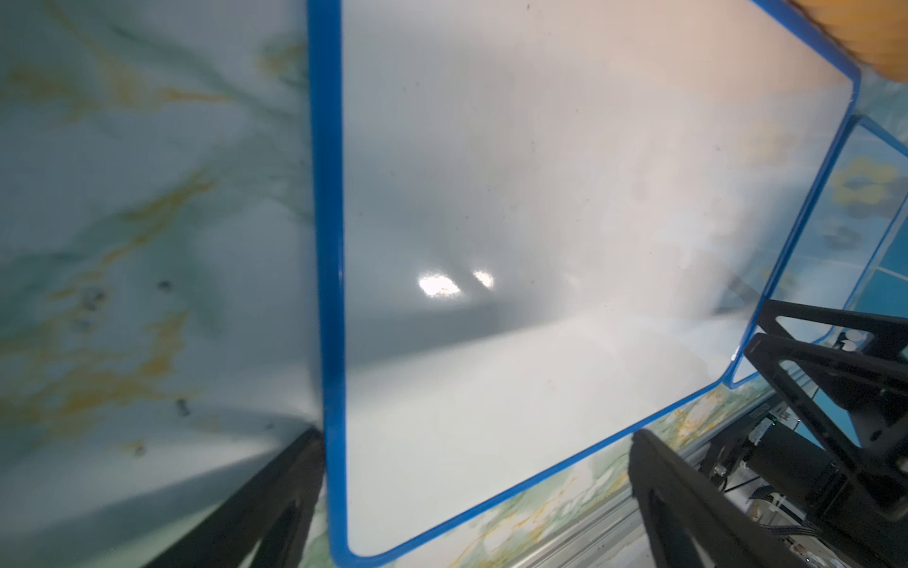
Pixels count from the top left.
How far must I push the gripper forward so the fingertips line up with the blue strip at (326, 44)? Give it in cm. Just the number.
1.0

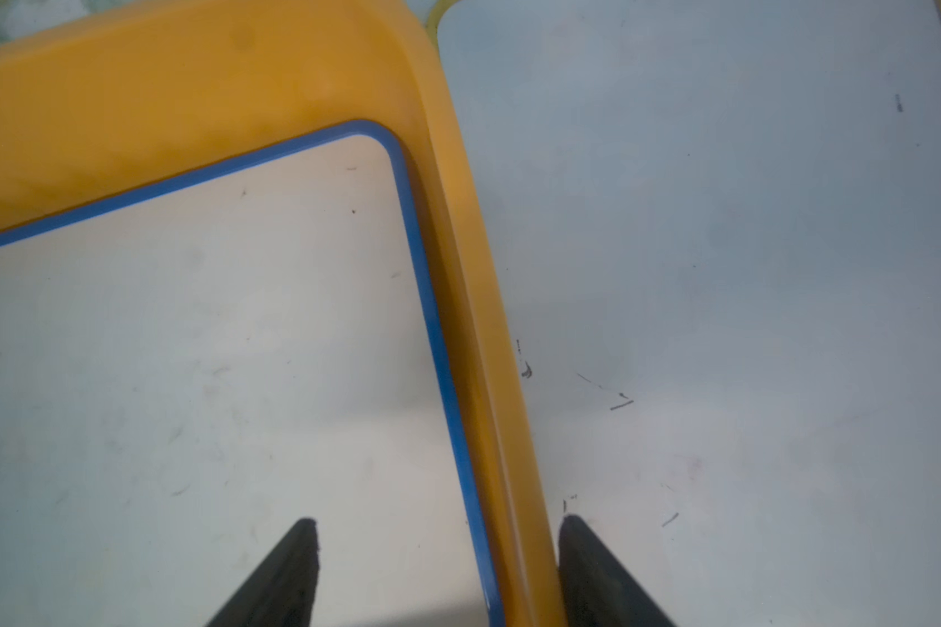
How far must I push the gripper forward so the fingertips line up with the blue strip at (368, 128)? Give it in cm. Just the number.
12.3

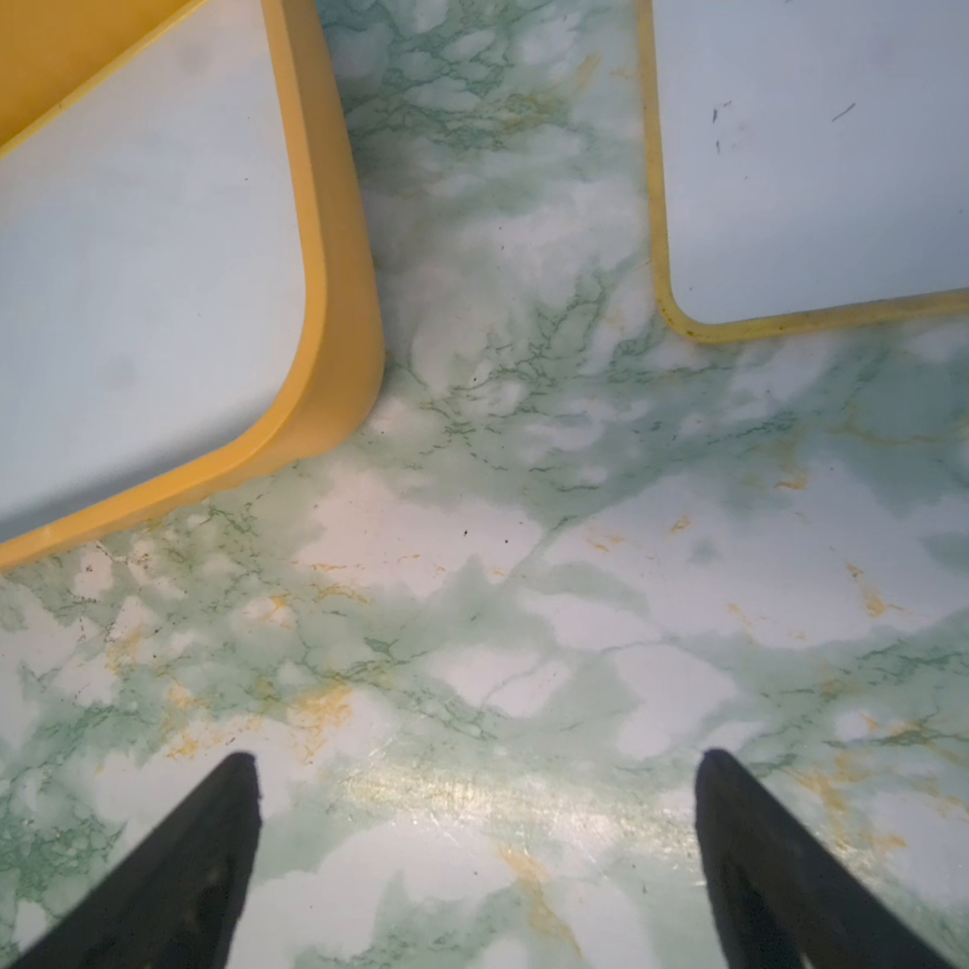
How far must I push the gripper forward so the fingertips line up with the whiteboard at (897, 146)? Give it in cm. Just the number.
14.4

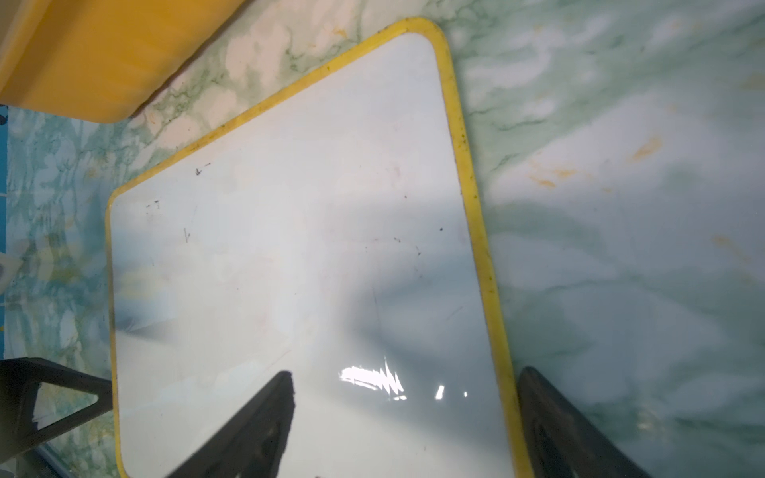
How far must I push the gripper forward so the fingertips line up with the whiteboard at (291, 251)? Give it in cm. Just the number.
6.3

